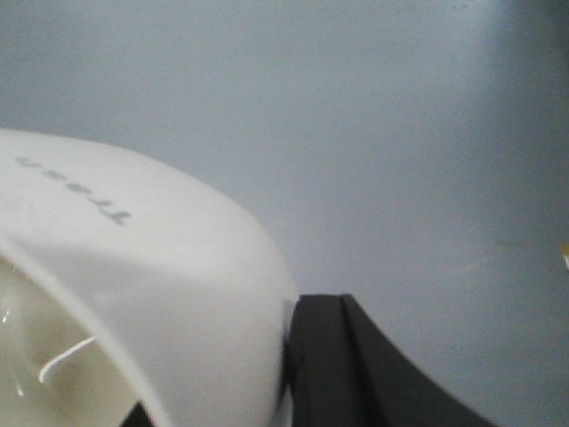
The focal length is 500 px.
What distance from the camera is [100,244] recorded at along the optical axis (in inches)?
3.17

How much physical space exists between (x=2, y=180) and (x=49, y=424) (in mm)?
97

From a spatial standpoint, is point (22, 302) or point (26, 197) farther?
point (22, 302)

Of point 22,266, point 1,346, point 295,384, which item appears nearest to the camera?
point 22,266

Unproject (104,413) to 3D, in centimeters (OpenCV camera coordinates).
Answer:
(-5.3, 5.9, 14.9)

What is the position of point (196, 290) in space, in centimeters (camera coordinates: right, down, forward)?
(-1.5, 1.3, 8.7)

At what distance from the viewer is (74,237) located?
0.078m

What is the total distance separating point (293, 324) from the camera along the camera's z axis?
4.17 inches

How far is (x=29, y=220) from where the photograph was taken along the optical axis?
76 mm

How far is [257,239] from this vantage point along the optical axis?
0.122 metres

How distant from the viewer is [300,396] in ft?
0.281

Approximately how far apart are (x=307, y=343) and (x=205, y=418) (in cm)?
2.7

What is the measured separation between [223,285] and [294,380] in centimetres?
2.1

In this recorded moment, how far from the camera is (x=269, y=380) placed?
95 mm

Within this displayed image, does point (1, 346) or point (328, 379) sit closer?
point (328, 379)

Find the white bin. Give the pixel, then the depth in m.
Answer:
(120, 275), 0.077 m

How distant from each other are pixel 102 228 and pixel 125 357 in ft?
0.081

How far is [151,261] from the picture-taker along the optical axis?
85 mm
